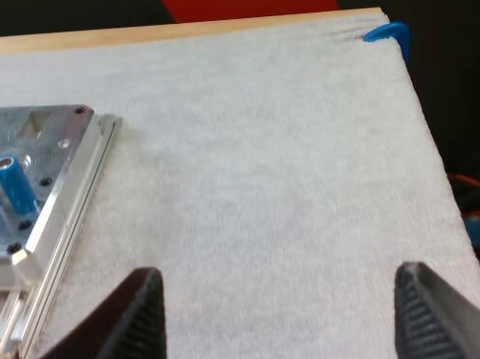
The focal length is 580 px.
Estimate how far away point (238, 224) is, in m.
0.508
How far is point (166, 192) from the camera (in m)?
0.536
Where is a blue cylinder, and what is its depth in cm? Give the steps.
Position in the image: (8, 168)
Endpoints: (2, 158), (29, 212)
Span in pixels = sqrt((29 - 2)**2 + (212 - 158)**2) = 60 px
Real span ~ 4.7 cm
Distance = focal length * real span / span in pixels = 580 * 4.7 / 60 = 45.4 cm
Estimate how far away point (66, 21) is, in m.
1.115
